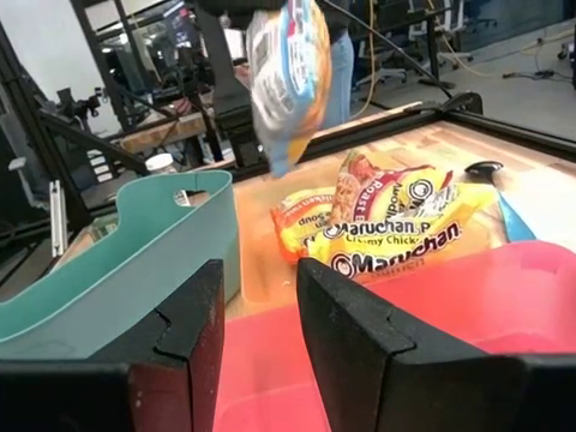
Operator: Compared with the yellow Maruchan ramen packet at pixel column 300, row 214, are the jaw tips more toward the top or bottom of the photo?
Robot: bottom
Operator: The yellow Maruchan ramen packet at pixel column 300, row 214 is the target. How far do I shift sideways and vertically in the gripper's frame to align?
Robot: right by 2.5 inches; down by 3.7 inches
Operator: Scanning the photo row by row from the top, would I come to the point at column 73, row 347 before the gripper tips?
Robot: no
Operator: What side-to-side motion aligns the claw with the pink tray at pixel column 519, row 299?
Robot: right by 7.3 inches
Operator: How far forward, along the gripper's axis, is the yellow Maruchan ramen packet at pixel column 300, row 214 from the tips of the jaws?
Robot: 12.3 inches
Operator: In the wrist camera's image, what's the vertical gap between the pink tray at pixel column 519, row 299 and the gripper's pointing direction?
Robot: down by 3.6 inches
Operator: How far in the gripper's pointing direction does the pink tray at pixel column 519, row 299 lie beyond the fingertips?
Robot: 5.2 inches
